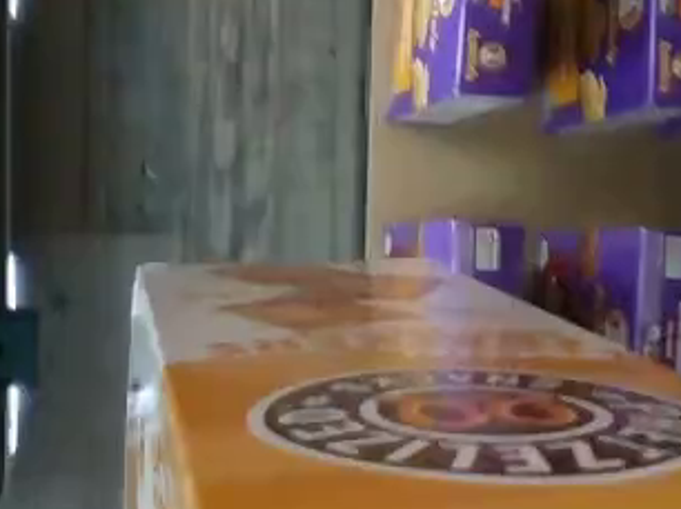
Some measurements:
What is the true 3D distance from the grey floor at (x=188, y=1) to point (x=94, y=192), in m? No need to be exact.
approximately 0.17 meters

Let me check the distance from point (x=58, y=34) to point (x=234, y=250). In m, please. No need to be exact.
approximately 0.22 meters

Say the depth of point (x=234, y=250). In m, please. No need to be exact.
approximately 1.08 meters

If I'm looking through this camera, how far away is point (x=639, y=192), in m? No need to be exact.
approximately 1.07 meters

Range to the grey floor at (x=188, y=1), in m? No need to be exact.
approximately 1.08 meters

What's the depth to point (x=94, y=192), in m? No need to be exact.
approximately 1.06 meters

